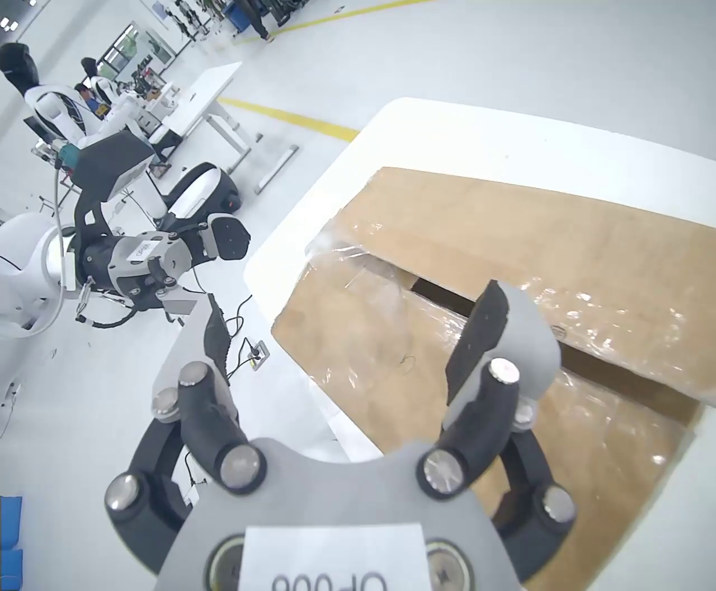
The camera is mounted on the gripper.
ok so point [557, 193] and point [354, 83], which one is further away from the camera in this shot
A. point [354, 83]
B. point [557, 193]

A

What's the depth to point [179, 153]?
A. 701.8 cm
B. 339.2 cm

B

What is the Euclidean distance between point [479, 389] and point [557, 193]?
A. 42.1 cm
B. 21.3 cm

B

